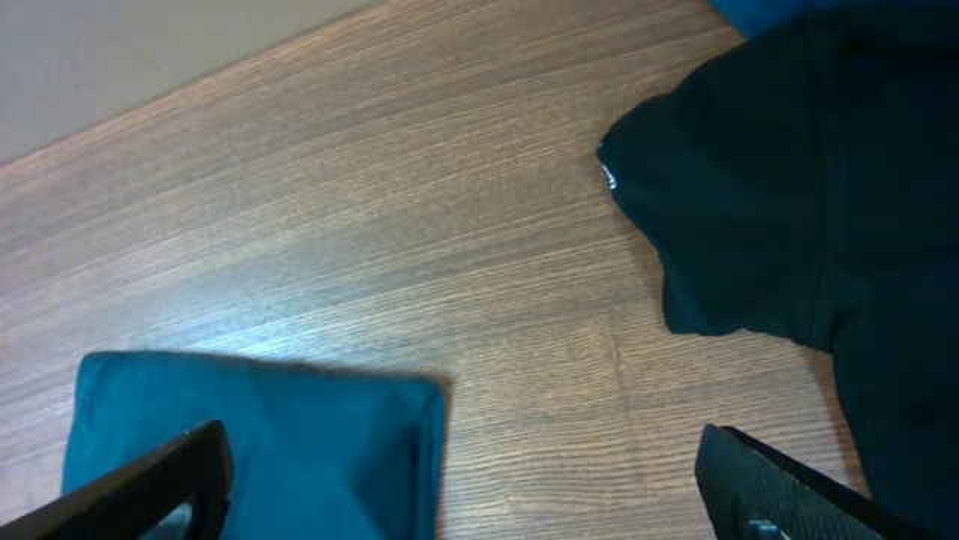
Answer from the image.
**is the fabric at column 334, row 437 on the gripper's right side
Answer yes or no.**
no

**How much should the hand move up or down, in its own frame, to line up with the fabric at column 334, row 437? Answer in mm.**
154 down

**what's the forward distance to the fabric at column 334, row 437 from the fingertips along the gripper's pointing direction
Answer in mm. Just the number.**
163

